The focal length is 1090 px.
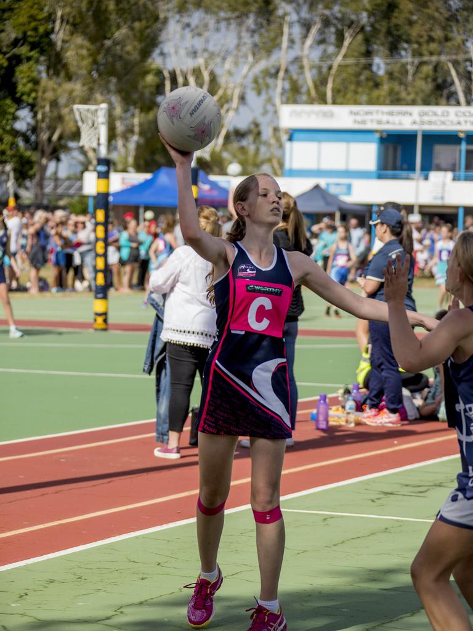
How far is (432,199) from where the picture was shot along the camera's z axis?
2537 inches

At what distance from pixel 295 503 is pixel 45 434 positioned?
132 inches

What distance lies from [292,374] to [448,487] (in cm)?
185

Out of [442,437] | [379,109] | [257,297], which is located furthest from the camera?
[379,109]

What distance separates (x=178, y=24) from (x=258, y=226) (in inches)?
2877

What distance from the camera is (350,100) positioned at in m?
79.8

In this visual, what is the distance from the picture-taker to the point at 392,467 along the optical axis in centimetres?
907

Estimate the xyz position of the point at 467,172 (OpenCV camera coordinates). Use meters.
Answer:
(14.44, -8.90, 68.06)

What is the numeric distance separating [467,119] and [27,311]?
48.4 meters

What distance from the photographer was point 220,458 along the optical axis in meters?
5.01

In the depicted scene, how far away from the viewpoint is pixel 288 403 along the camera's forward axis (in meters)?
5.08

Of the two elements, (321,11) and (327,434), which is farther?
(321,11)

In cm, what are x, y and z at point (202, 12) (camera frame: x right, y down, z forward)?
(-236, -2098, 7538)

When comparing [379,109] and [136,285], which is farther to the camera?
[379,109]

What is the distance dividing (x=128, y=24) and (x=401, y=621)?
69.3m

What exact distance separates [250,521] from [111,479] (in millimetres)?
1603

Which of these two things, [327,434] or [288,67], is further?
[288,67]

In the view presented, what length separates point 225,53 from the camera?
76.4 meters

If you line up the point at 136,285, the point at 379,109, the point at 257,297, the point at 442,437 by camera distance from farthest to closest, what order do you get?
the point at 379,109, the point at 136,285, the point at 442,437, the point at 257,297

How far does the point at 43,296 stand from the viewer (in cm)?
2928

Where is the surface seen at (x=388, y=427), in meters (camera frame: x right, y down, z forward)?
(1.56, 1.15, 11.12)

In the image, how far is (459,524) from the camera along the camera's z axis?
3.94 m

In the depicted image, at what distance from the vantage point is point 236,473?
8641mm
